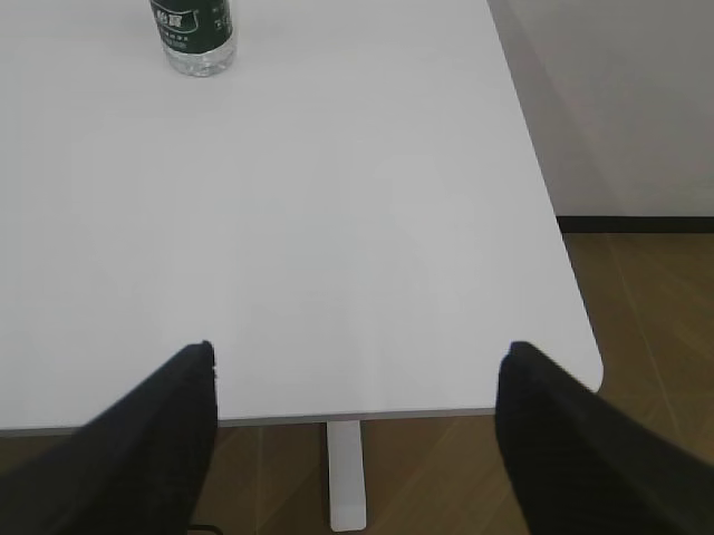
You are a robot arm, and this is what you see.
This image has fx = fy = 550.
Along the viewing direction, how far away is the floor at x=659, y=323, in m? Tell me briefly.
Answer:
It's about 1.212 metres away.
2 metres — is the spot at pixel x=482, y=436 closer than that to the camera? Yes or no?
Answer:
yes
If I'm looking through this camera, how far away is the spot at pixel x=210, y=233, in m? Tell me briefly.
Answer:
Roughly 0.374 metres.
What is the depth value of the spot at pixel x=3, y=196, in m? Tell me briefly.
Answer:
The depth is 0.372 metres.
